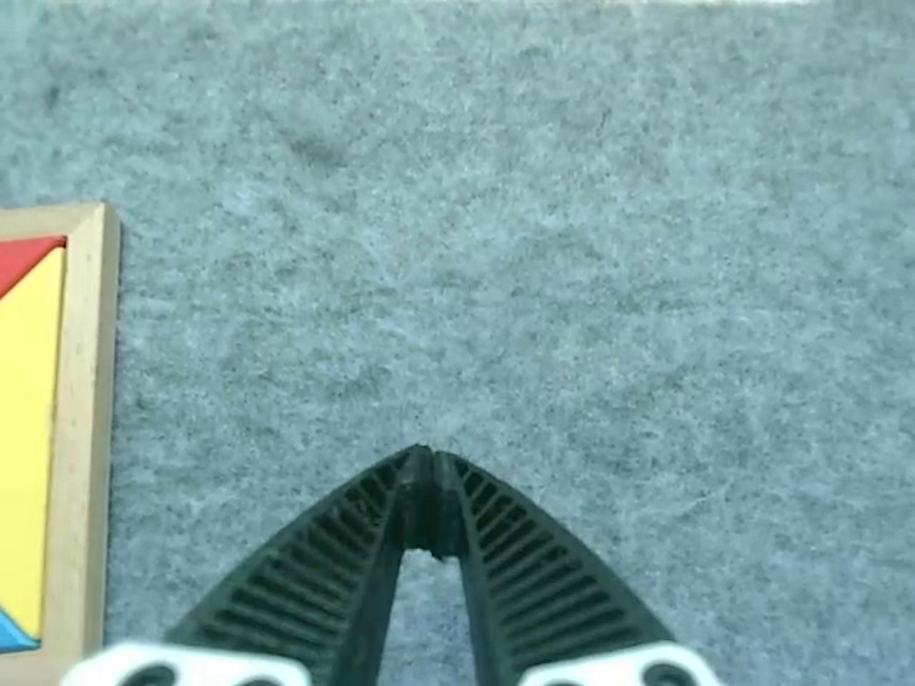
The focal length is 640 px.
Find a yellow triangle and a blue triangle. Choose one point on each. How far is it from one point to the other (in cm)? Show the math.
Yellow triangle: pixel (30, 307), depth: about 16.1 cm
Blue triangle: pixel (15, 639), depth: about 14.0 cm
Difference in the image plane: about 7.5 cm
Depth difference = 16.1 - 14.0 = 2.1 cm
Straight-line distance = sqrt(difference in the image plane^2 + depth difference^2) = sqrt(7.5^2 + 2.1^2) = 7.8 cm
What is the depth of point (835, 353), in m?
0.166
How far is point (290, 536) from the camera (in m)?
0.096
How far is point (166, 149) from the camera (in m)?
0.184
